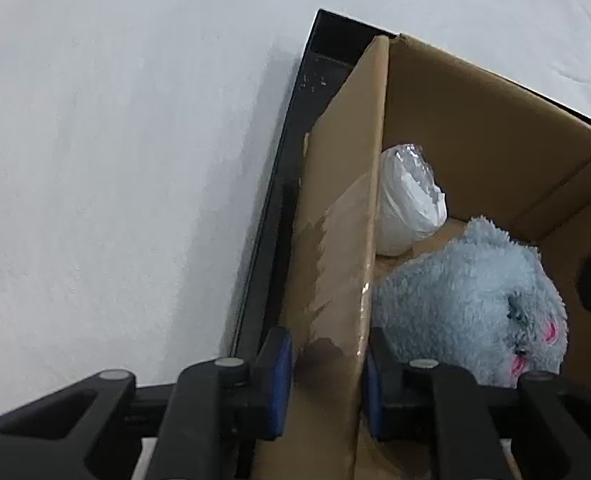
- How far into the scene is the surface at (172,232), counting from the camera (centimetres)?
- 25.1 centimetres
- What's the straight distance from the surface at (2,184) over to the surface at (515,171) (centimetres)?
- 25.6 centimetres
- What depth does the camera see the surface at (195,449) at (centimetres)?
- 7.4 centimetres
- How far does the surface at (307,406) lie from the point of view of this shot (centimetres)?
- 14.3 centimetres
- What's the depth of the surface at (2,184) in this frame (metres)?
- 0.233 metres
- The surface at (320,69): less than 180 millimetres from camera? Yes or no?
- no
